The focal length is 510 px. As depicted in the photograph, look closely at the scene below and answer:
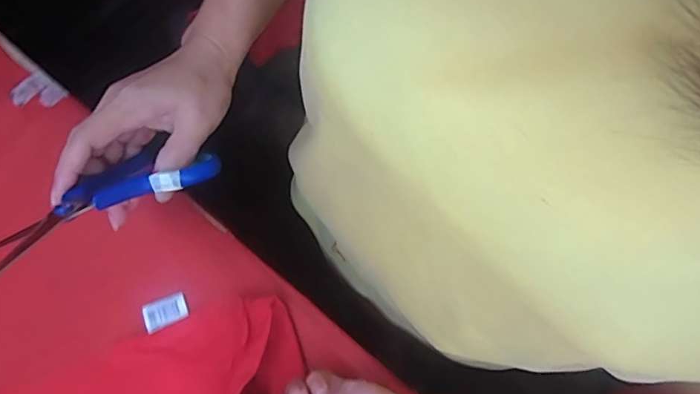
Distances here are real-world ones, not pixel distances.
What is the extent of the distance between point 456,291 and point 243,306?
188 millimetres

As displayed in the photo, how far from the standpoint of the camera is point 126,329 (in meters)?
0.372

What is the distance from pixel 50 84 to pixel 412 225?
0.374 meters

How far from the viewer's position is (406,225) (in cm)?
25.9

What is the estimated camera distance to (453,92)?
0.665ft

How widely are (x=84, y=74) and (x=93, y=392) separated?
3.042 ft

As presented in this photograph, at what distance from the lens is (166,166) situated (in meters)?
0.309

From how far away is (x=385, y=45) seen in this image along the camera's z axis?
0.209 metres

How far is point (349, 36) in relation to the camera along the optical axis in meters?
0.218

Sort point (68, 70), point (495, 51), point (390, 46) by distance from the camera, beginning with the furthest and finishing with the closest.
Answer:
1. point (68, 70)
2. point (390, 46)
3. point (495, 51)

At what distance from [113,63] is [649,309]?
46.87 inches

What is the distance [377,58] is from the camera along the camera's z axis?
0.701 ft

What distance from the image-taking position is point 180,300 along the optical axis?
38.4 centimetres

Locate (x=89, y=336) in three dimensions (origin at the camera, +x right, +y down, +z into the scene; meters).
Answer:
(-0.197, 0.105, 0.363)

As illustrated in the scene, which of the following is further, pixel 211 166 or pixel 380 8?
pixel 211 166

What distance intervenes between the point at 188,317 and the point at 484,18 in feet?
0.987

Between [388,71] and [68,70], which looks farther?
[68,70]

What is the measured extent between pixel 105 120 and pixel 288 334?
19.5 centimetres

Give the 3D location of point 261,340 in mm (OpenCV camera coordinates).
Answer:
(-63, 102, 353)

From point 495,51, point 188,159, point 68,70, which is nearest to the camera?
point 495,51

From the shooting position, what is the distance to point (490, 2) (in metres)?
0.181

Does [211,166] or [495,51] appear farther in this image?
[211,166]

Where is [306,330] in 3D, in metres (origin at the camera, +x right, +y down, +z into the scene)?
(-0.034, 0.101, 0.381)
